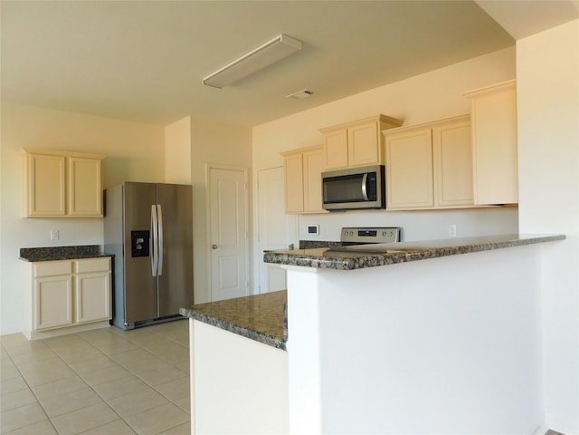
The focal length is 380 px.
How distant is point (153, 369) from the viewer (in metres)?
3.17

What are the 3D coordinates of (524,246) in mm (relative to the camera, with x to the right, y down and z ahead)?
(1245, 156, 2031)

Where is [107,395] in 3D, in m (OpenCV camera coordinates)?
(-1.29, 1.25, 2.70)

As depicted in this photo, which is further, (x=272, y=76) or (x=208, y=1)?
(x=272, y=76)

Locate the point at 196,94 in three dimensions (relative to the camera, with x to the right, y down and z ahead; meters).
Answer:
(-1.01, -1.34, 4.18)

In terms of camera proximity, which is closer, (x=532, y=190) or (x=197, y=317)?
(x=197, y=317)

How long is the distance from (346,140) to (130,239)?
2.66 m

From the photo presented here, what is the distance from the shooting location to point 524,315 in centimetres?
200

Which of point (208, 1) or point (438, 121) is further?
point (438, 121)

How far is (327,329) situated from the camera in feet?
3.25

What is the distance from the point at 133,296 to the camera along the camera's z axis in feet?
14.4

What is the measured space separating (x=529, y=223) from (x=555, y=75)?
83 cm

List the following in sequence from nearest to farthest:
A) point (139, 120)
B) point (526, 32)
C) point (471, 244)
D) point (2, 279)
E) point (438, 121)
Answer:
point (471, 244)
point (526, 32)
point (438, 121)
point (2, 279)
point (139, 120)

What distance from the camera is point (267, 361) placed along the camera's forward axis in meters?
1.24

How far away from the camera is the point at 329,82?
12.7 ft

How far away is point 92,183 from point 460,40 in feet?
13.5

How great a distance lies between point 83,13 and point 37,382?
2701 millimetres

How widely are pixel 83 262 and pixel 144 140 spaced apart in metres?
1.91

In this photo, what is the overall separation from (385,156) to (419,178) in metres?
0.42

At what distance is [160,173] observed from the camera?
5.50 meters

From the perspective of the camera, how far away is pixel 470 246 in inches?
50.6

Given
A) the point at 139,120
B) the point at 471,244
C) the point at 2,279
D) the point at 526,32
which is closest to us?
the point at 471,244

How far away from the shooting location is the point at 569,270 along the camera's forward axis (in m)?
2.10
